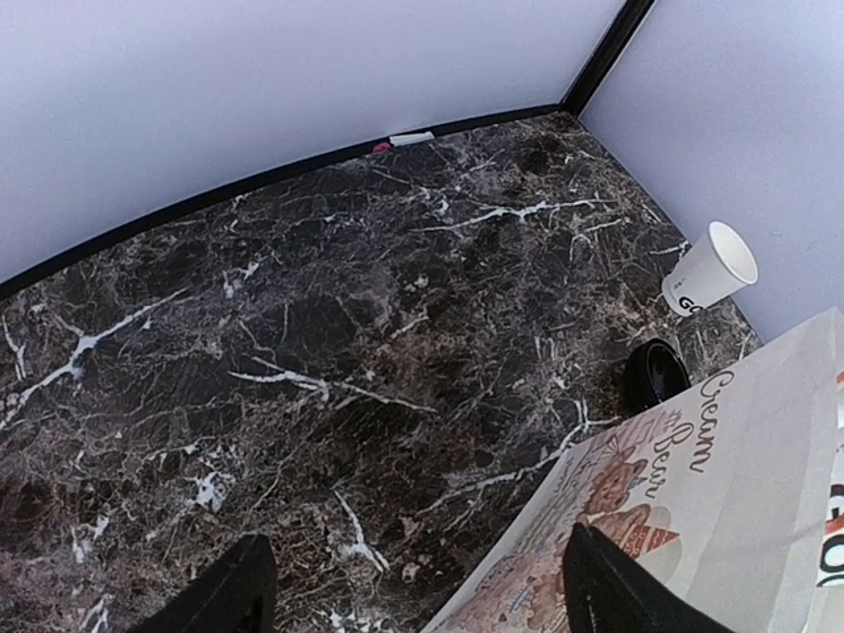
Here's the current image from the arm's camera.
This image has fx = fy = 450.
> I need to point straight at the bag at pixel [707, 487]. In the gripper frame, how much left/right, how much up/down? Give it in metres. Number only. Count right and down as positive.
0.124, 0.042
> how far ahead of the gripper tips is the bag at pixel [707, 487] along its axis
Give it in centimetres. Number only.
5.1
